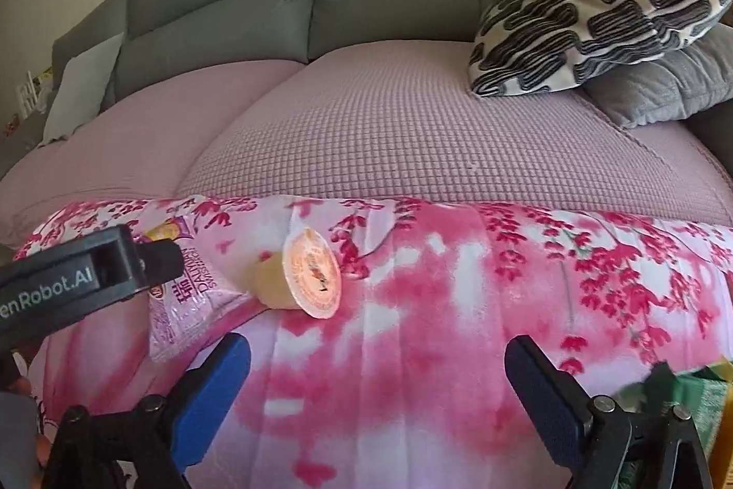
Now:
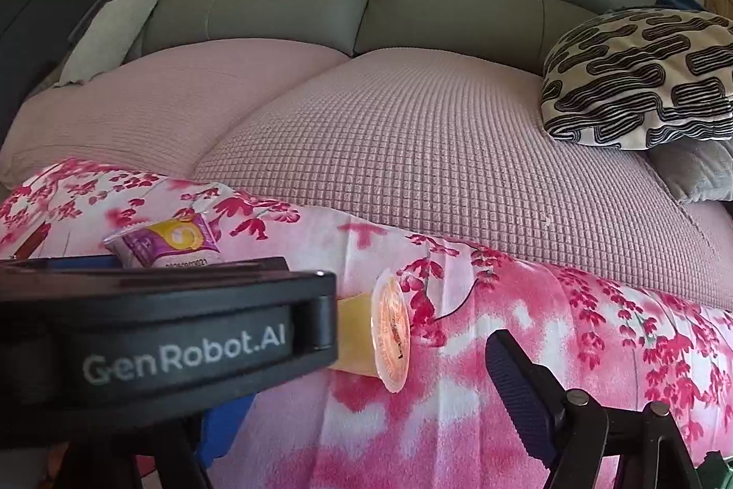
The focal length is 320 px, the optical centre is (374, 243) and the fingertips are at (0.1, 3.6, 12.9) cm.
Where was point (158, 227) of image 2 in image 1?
[148, 234]
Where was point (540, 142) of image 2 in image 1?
[466, 102]
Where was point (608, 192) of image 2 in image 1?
[538, 131]
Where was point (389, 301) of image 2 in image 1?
[306, 248]
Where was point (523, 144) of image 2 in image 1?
[448, 107]
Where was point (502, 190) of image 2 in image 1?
[427, 149]
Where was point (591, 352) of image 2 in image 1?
[510, 267]
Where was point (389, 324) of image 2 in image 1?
[306, 265]
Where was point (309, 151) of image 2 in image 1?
[265, 153]
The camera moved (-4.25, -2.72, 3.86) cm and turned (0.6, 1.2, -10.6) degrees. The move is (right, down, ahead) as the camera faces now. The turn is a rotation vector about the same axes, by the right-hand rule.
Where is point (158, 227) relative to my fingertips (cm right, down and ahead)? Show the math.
Same point in image 1: (148, 234)
Lens distortion: too large to triangulate
Depth by eye ≈ 13.0 cm
Right of the camera ≈ -10.5 cm
Down from the camera ≈ -0.8 cm
From the fingertips = (right, down, depth) − fingertips = (-10.5, -0.8, 13.0) − (0.1, 3.6, 12.9) = (-10.6, -4.4, 0.1) cm
Between the fingers? no
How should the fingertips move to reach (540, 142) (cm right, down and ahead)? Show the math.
Same point in image 1: (466, 102)
Lens distortion: too large to triangulate
Depth by eye ≈ 26.0 cm
Right of the camera ≈ 15.5 cm
Down from the camera ≈ -9.5 cm
From the fingertips = (right, down, depth) − fingertips = (15.5, -9.5, 26.0) − (0.1, 3.6, 12.9) = (15.4, -13.1, 13.1) cm
Between the fingers? no
